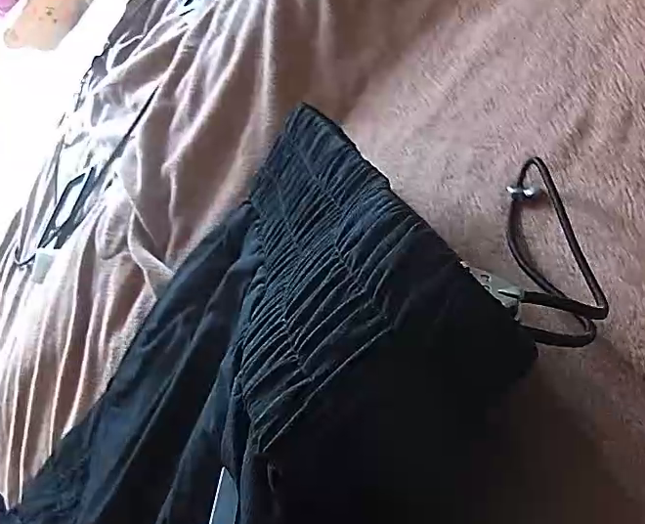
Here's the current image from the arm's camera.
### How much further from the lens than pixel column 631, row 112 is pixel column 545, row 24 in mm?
50 mm

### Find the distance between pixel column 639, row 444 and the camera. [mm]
133 mm

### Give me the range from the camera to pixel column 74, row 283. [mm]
416 mm

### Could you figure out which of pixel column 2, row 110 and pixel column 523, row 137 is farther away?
Pixel column 2, row 110

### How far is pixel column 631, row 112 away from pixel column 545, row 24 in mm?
70 mm

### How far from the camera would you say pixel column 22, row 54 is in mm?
1306 mm

